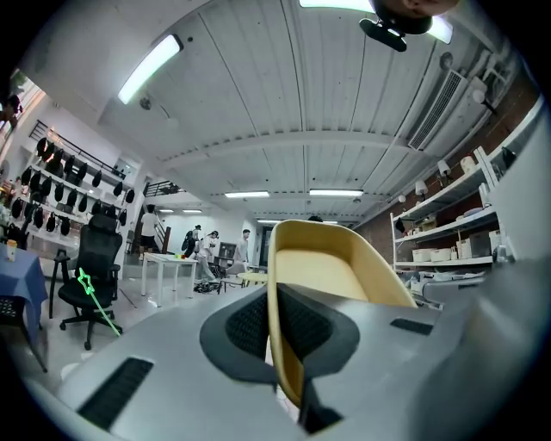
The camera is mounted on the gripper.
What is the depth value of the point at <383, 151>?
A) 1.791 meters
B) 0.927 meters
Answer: A)
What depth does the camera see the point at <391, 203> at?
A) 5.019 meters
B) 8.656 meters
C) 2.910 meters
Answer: C)
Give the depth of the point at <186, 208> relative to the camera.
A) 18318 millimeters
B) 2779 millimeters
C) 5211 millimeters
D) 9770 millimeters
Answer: C)
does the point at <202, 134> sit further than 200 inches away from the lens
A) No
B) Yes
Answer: A)
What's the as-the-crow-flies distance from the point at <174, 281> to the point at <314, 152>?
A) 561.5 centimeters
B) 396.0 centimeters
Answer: B)
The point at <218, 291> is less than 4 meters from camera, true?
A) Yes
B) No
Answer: A)
